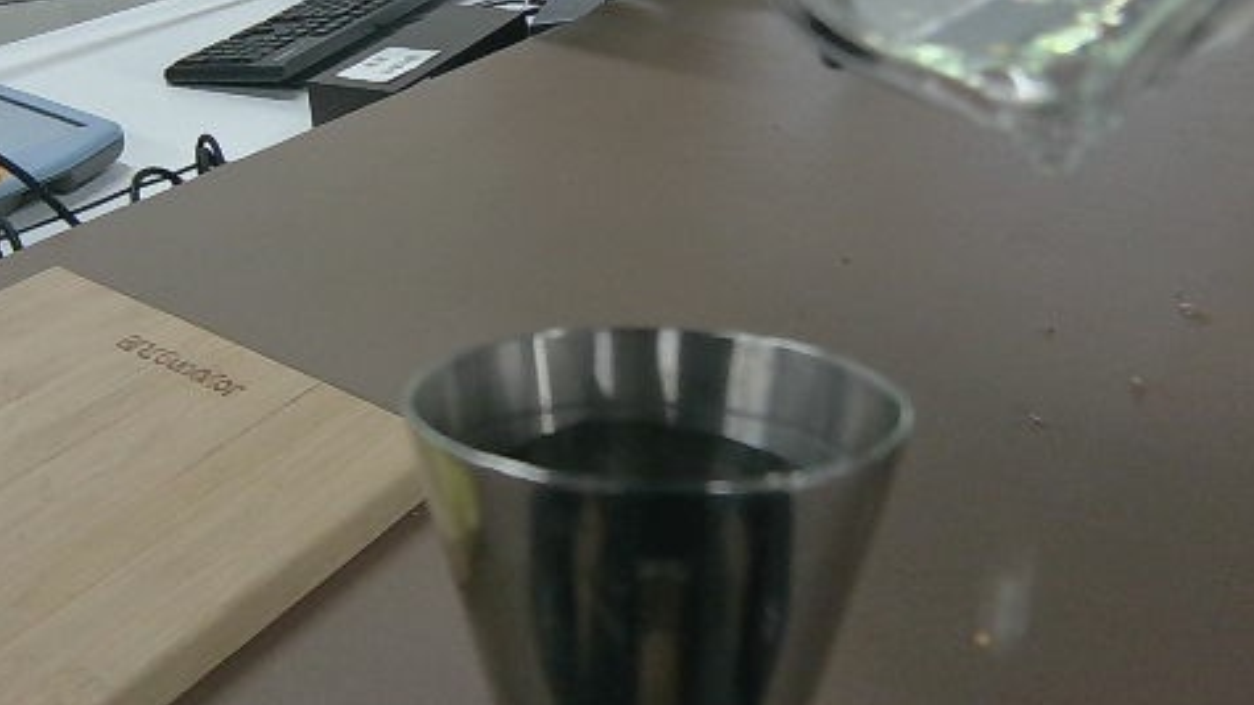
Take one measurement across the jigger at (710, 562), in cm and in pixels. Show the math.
Actual span ≈ 3.5 cm
Edge pixels: (450, 562), (859, 562)
Apparent span = 859 - 450 = 409 px
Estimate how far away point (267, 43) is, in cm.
118.2
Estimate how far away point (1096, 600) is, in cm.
36.3
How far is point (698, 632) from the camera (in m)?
0.099
